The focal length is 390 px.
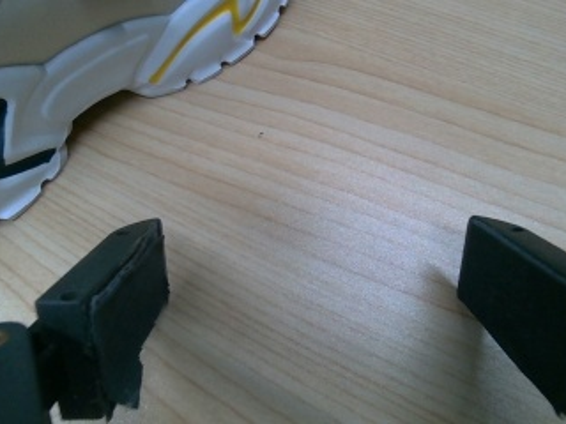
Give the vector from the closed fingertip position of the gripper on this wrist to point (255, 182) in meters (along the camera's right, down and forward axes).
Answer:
(-0.017, -0.015, 0.007)

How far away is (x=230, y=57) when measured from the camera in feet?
0.463

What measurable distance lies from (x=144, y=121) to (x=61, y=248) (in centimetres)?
5.0

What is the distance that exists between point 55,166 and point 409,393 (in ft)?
0.390

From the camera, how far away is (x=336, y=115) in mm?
132

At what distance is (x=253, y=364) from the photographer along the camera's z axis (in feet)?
0.307

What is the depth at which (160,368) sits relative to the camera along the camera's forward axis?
0.093 m

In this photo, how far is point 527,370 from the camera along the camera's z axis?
7.0 cm

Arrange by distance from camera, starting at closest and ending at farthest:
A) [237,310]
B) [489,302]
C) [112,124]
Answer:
[489,302], [237,310], [112,124]

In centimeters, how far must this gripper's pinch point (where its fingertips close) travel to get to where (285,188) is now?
1.7

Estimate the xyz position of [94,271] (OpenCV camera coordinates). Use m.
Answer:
(-0.032, 0.010, 0.065)

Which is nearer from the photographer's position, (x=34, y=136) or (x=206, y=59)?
(x=34, y=136)

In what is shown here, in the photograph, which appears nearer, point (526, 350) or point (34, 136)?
point (526, 350)

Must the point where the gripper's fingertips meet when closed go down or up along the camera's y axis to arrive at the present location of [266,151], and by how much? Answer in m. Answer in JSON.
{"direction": "up", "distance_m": 0.026}

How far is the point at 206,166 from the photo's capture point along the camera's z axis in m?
0.122

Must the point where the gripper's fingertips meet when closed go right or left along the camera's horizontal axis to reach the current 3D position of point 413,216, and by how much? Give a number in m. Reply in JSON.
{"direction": "right", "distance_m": 0.030}

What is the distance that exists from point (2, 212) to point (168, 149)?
51 mm

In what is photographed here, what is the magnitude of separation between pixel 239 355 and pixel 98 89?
8.8cm

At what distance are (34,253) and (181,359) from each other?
0.175 ft

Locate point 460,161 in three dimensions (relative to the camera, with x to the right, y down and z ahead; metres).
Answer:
(0.057, -0.016, 0.123)

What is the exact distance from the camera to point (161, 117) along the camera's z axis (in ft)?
0.433

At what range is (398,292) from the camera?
102 millimetres

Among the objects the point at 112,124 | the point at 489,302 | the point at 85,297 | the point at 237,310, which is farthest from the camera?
the point at 112,124

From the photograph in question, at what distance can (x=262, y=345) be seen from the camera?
0.096 meters

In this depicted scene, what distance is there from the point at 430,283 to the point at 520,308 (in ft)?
0.110

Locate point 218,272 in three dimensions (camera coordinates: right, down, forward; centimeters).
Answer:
(-1.8, 1.7, 10.5)
